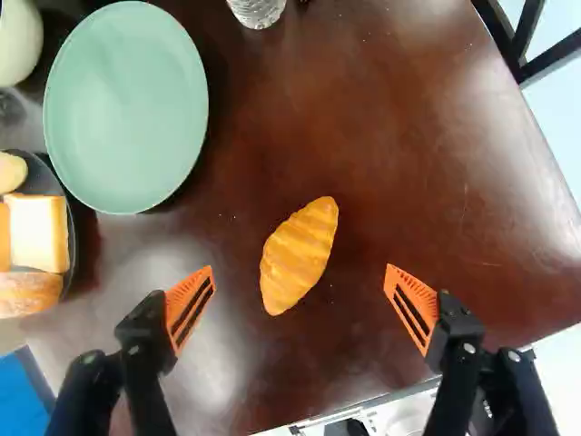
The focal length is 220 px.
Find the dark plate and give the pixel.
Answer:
(40,178)

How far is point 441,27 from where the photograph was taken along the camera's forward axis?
0.20m

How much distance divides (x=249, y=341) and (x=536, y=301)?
1.038 ft

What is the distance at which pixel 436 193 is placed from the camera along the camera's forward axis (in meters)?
0.22

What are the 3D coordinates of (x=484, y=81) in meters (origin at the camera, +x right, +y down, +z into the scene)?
(0.176, -0.140, 0.200)

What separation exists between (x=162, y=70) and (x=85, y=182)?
0.18 m

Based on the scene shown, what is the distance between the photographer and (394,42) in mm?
211

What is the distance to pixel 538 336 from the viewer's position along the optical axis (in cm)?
21.3

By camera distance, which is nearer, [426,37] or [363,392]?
[426,37]

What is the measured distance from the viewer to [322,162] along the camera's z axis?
0.24 m

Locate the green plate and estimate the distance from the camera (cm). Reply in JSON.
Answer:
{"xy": [126, 109], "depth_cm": 26.6}

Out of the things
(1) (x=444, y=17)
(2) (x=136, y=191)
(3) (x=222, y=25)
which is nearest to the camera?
(1) (x=444, y=17)

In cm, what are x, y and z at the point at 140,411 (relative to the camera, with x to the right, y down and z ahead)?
(-6.0, 7.0, 7.9)

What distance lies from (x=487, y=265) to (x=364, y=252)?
122mm

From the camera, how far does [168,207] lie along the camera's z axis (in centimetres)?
27.5

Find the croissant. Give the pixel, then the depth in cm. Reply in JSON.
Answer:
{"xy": [297, 255], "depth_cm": 20.8}

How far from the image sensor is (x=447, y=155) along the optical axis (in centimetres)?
21.3

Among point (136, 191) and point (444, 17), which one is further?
point (136, 191)

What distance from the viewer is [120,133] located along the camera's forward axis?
27.1cm

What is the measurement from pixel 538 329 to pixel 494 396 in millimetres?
194
